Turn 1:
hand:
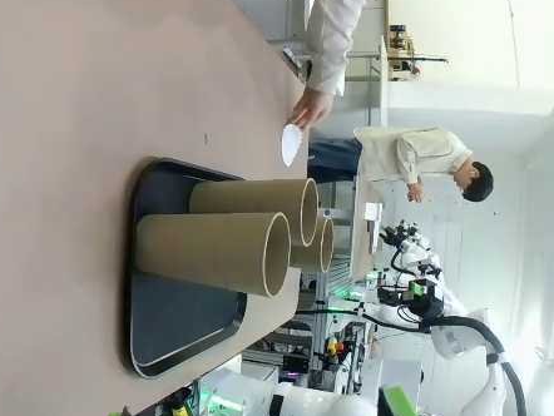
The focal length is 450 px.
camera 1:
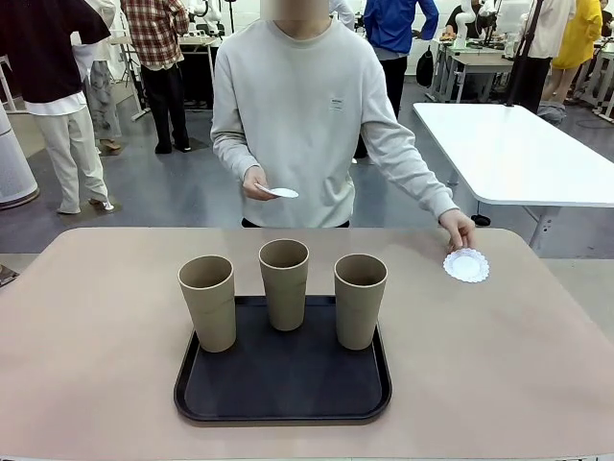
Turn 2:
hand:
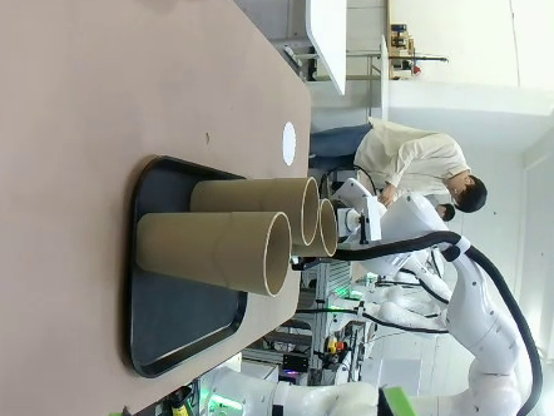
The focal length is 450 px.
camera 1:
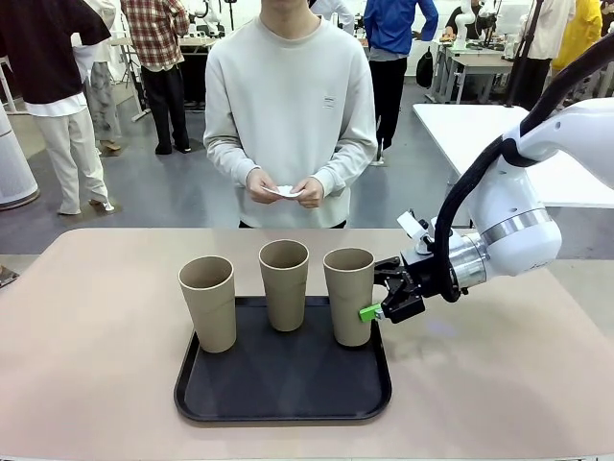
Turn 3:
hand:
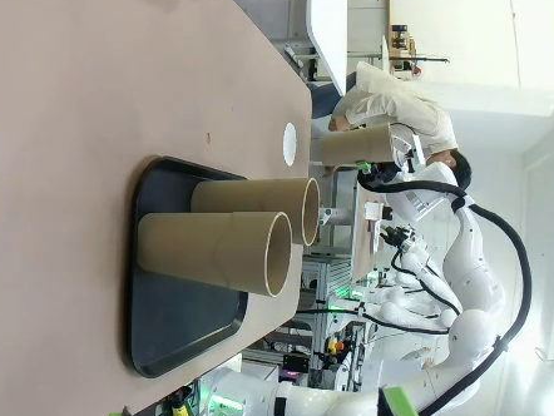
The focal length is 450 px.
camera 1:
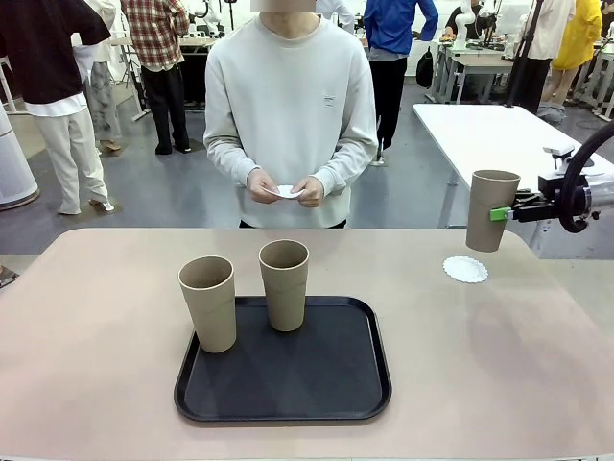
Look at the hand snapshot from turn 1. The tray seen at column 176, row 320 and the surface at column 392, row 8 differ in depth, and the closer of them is the tray seen at column 176, row 320.
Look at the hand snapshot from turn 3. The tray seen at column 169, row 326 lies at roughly 559 millimeters from the camera.
